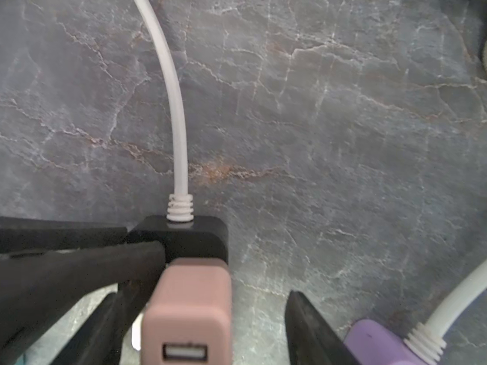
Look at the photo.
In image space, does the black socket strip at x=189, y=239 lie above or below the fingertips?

above

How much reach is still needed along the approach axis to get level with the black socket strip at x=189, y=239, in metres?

0.034 m

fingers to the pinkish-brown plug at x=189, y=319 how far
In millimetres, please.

15 mm

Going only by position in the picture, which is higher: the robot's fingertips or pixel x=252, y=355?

the robot's fingertips

